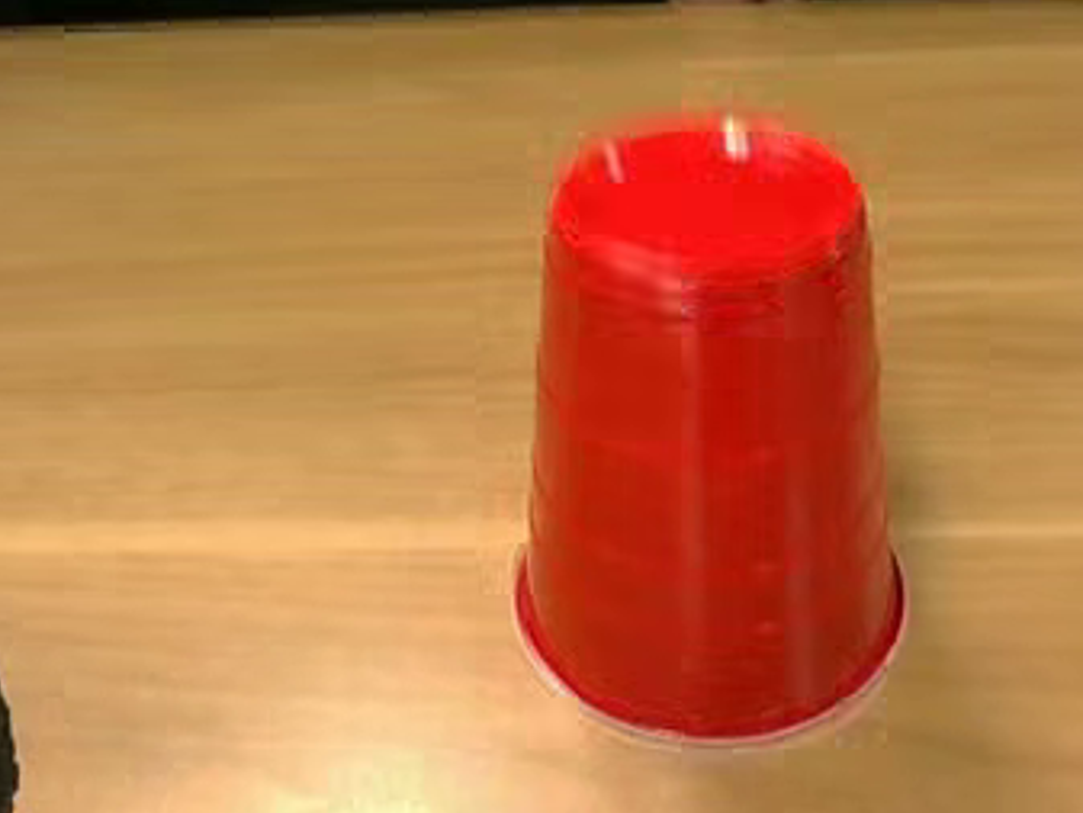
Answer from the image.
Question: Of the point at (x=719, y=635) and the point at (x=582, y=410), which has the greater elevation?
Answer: The point at (x=582, y=410) is higher.

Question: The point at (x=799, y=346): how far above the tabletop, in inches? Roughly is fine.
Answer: Its height is 4 in.

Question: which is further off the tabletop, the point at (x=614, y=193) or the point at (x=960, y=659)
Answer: It's the point at (x=614, y=193).

